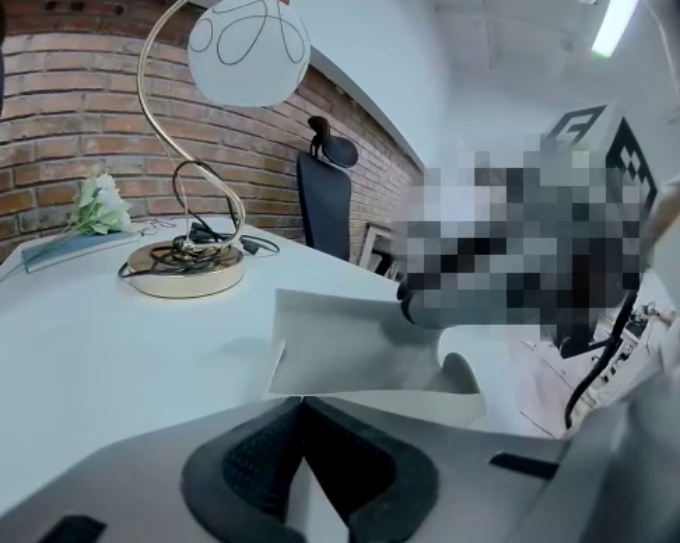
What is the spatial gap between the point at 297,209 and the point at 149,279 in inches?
35.85

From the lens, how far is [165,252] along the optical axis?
199mm

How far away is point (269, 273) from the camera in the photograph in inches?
11.64

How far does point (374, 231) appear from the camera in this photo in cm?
171.6

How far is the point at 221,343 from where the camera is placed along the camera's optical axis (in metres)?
0.14

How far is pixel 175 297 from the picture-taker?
17.3cm

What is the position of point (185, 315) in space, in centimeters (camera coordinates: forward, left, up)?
(15.9, 14.1, -3.9)

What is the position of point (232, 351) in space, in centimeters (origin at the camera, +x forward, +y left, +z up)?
(13.9, 8.0, -6.1)

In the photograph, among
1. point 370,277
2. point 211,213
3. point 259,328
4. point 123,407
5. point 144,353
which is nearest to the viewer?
point 123,407

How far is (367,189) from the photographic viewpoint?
5.058ft

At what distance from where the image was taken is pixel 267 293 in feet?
0.79

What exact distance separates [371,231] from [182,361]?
5.549 ft

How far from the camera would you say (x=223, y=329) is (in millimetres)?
158

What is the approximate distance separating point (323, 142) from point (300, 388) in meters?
0.83

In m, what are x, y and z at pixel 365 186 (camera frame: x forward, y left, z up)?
(1.504, -0.195, 0.610)

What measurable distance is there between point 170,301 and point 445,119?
3265 millimetres

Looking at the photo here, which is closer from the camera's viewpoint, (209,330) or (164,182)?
(209,330)

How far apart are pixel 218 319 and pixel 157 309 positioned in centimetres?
6.4

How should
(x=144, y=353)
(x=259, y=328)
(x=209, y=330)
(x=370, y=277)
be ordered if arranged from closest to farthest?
(x=144, y=353) → (x=209, y=330) → (x=259, y=328) → (x=370, y=277)

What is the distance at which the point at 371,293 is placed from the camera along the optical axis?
0.32m

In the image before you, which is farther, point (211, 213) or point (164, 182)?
point (211, 213)

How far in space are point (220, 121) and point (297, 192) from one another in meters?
0.47

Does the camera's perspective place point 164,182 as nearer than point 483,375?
No
